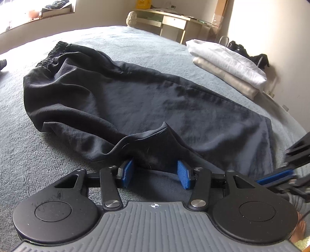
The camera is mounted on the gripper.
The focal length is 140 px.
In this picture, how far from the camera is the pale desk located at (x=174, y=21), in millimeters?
It's roughly 1041 millimeters from the lens.
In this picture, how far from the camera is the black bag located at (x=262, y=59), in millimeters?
It's roughly 871 millimeters from the lens.
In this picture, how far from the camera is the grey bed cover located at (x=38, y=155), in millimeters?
It's roughly 129 millimeters from the lens.
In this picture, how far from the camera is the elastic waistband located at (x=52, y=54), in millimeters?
It's roughly 211 millimeters from the lens.
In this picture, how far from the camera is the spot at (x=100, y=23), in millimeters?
It's roughly 1148 millimeters from the lens.
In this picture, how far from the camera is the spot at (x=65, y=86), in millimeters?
It's roughly 165 millimeters from the lens.
